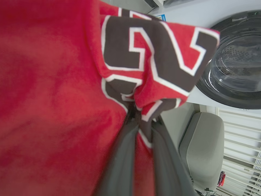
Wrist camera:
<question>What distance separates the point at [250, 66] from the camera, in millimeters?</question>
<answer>approximately 440 millimeters</answer>
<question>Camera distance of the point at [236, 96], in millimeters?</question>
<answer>approximately 508 millimeters</answer>
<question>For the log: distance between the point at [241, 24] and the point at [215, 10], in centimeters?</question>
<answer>approximately 9.8 centimeters</answer>
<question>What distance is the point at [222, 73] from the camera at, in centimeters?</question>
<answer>approximately 50.0 centimeters</answer>
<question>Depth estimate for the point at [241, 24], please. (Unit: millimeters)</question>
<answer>approximately 383 millimeters</answer>
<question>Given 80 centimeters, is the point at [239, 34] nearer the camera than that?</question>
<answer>yes</answer>
